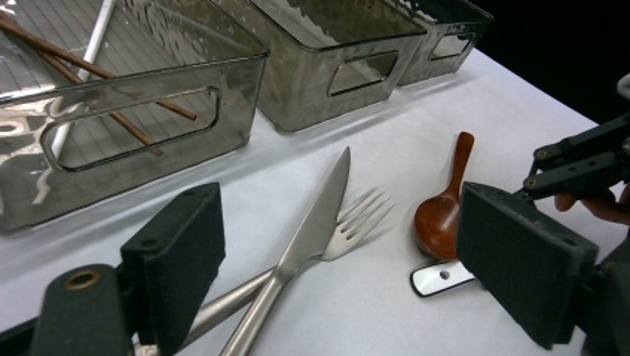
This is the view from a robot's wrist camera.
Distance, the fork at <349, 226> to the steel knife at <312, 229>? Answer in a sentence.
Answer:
As the crow flies, the fork at <349, 226> to the steel knife at <312, 229> is 33 mm.
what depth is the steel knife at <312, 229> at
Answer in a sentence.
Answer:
The estimated depth of the steel knife at <312, 229> from the camera is 198 mm.
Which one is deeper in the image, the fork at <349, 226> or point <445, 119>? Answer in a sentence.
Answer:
Of point <445, 119> and the fork at <349, 226>, the camera is farther from point <445, 119>.
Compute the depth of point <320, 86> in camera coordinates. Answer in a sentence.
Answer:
Judging by eye, point <320, 86> is 240 mm from the camera.
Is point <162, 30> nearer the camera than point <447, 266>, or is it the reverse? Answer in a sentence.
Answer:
Measured from the camera, the closer of point <162, 30> and point <447, 266> is point <447, 266>.
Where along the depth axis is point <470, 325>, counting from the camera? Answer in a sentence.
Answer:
In this image, the depth of point <470, 325> is roughly 197 mm.
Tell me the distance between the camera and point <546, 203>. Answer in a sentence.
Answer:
In this image, the depth of point <546, 203> is roughly 306 mm.
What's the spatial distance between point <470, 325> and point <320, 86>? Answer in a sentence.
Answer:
The distance from point <470, 325> to point <320, 86> is 189 mm.
